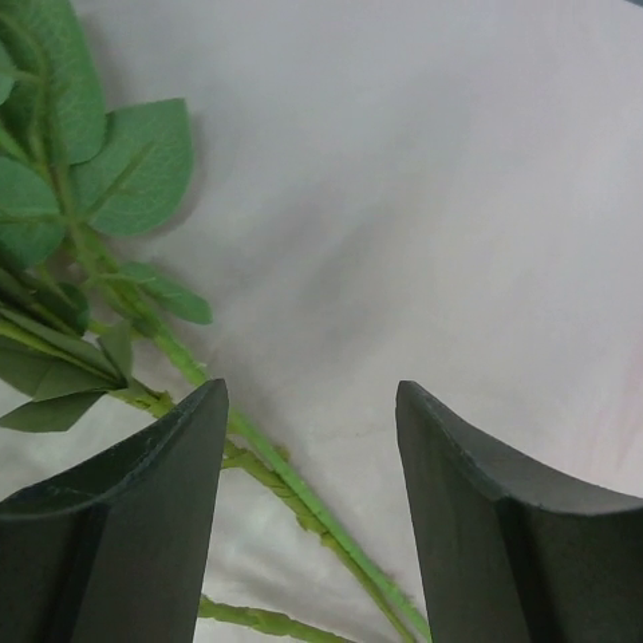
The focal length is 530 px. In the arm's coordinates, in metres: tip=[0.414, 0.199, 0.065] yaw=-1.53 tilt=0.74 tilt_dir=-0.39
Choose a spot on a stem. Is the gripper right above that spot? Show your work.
Stem: pixel (268, 626)
Going straight down, the gripper lands at: (264, 354)
Gap right in the picture ≈ -0.004 m
Gap up in the picture ≈ -0.111 m
Picture right, in the arm's axes = (cos(yaw), sin(yaw)) = (cos(-1.53), sin(-1.53)) = (0.041, -0.999)
Picture up, in the arm's axes = (-sin(yaw), cos(yaw)) = (0.999, 0.041)
Move = gap right × picture right + gap up × picture up = -0.004 × (0.041, -0.999) + (-0.111) × (0.999, 0.041) = (-0.111, -0.001) m
Target = tip + move = (0.414, 0.199) + (-0.111, -0.001) = (0.303, 0.198) m
Distance to move = √((-0.111)² + (-0.001)²) = 0.111 m
Lined up (within 0.02 m)? 0.111 ≥ 0.02, so no
